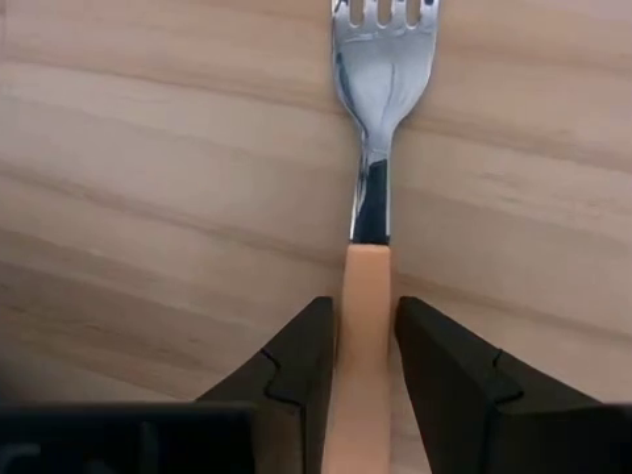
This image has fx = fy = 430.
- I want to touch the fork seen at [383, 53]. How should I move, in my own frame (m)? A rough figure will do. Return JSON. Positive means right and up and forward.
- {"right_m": 0.00, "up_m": 0.06, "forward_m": 0.01}
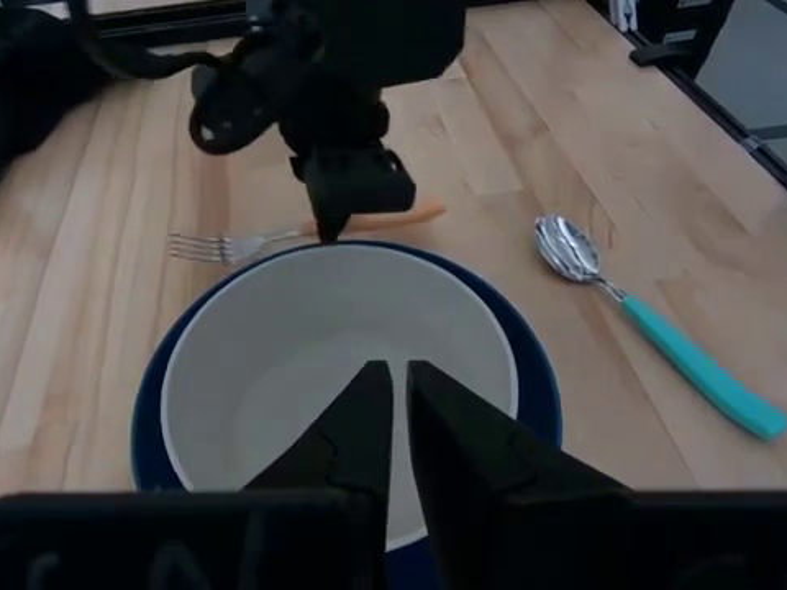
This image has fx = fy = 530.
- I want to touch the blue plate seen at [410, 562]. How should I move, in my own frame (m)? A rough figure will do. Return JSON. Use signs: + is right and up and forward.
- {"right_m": 0.01, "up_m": -0.11, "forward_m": 0.06}
